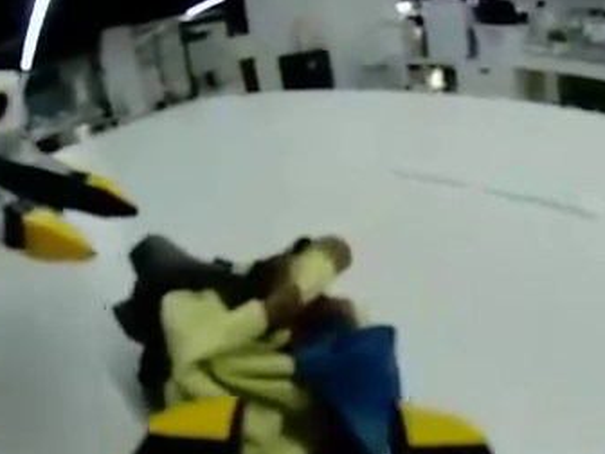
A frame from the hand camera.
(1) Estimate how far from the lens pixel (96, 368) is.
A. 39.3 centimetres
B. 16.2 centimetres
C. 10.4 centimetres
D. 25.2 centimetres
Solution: D
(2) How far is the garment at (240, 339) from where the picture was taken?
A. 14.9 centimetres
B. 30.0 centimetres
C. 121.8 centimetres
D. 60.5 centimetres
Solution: A
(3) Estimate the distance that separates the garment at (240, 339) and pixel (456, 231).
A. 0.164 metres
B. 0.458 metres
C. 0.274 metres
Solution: C
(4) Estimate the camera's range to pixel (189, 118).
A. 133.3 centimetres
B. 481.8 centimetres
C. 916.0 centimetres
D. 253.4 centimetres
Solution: A
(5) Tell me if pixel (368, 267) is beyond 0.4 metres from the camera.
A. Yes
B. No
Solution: B
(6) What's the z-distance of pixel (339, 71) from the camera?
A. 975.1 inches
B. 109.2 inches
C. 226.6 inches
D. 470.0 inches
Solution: B
